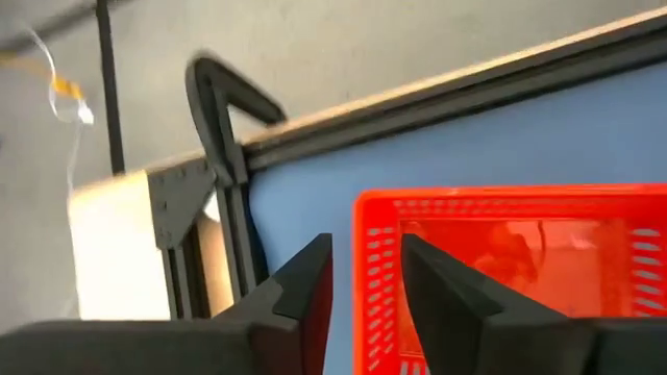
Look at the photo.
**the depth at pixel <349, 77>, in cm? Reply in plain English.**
The camera sees pixel <349, 77> at a depth of 110.8 cm.

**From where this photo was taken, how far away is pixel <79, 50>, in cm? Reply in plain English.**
The camera sees pixel <79, 50> at a depth of 148.3 cm.

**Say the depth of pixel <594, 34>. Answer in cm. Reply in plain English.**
The depth of pixel <594, 34> is 17.5 cm.

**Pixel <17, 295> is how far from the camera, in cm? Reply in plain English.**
Pixel <17, 295> appears at a camera distance of 152.8 cm.

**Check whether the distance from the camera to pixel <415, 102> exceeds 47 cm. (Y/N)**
N

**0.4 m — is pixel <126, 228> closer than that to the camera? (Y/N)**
Y

